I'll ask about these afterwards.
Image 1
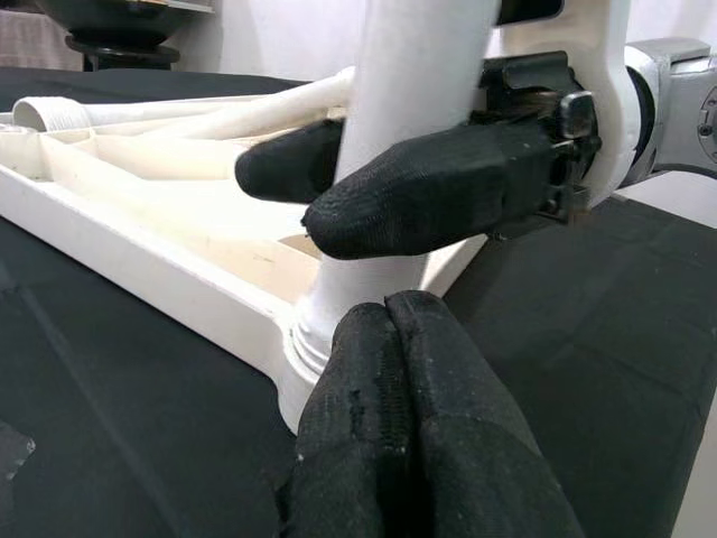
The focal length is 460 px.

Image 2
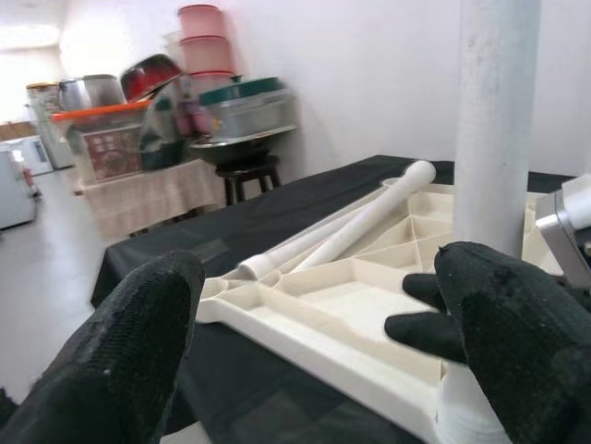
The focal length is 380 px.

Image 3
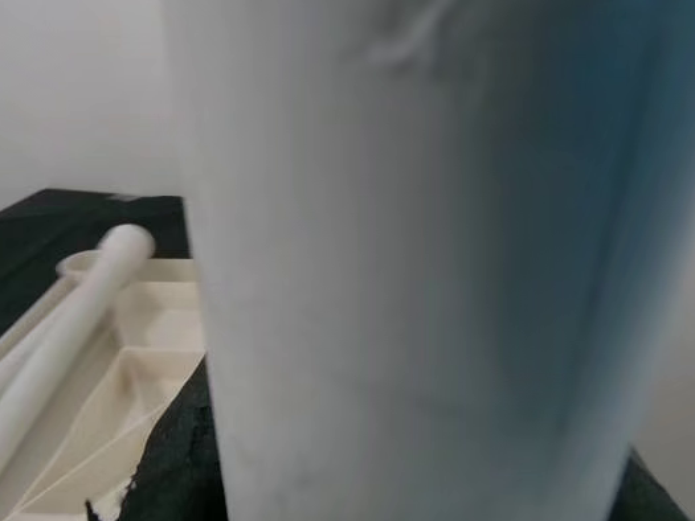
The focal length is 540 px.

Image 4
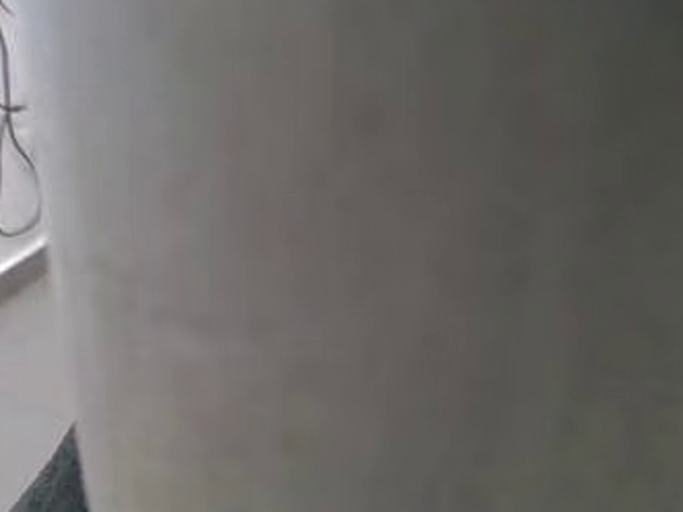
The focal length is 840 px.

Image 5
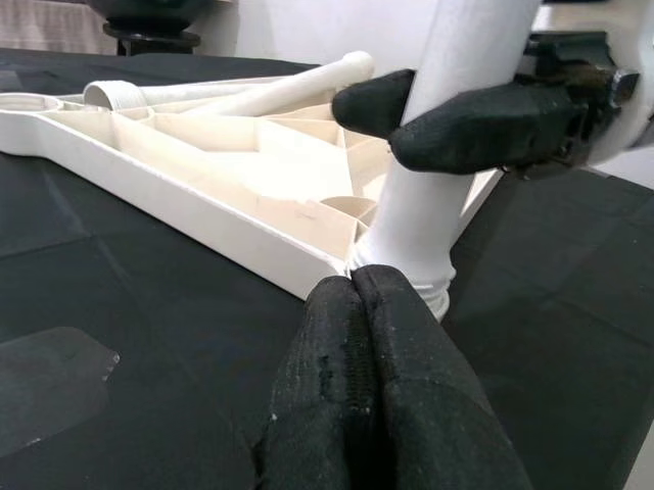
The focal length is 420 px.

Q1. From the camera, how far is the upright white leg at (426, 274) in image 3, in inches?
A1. The distance from the camera to the upright white leg at (426, 274) in image 3 is 2.1 inches.

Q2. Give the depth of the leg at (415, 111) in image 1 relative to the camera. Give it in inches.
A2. Seen from the camera, the leg at (415, 111) in image 1 lies at a depth of 4.6 inches.

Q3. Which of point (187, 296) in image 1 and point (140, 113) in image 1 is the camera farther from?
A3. From the camera's viewpoint, the farther of point (187, 296) in image 1 and point (140, 113) in image 1 is point (140, 113) in image 1.

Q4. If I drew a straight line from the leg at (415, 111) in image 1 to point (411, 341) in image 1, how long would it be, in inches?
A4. Measured point to point, the leg at (415, 111) in image 1 and point (411, 341) in image 1 are 2.7 inches apart.

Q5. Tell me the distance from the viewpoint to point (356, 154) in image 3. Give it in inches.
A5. The camera's distance to point (356, 154) in image 3 comes out to 2.0 inches.

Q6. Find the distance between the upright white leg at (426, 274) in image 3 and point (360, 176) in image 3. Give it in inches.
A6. Between the upright white leg at (426, 274) in image 3 and point (360, 176) in image 3, the distance is 0.4 inches.

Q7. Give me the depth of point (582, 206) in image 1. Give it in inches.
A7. The depth at point (582, 206) in image 1 is 6.2 inches.

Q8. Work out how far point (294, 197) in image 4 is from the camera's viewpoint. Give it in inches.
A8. The z-distance from the camera to point (294, 197) in image 4 is 1.8 inches.

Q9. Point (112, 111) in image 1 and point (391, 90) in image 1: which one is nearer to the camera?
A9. Comparing point (112, 111) in image 1 and point (391, 90) in image 1, the smaller distance from the camera belongs to point (391, 90) in image 1.

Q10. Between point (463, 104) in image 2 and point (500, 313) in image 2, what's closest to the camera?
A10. Between point (463, 104) in image 2 and point (500, 313) in image 2, the lens is nearest to point (500, 313) in image 2.

